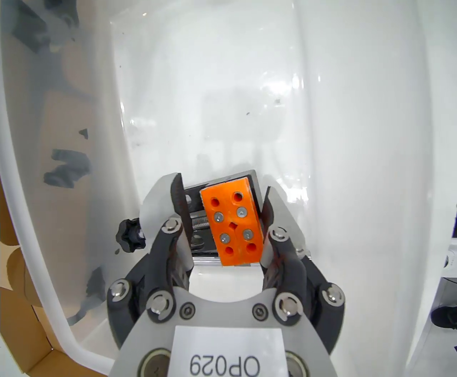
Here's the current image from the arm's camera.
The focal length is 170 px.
The Euclidean distance from the black knob at column 129, row 238 to the orange block at column 231, row 221 measures 4 inches.
At its longest, the orange block measures roughly 2 inches.
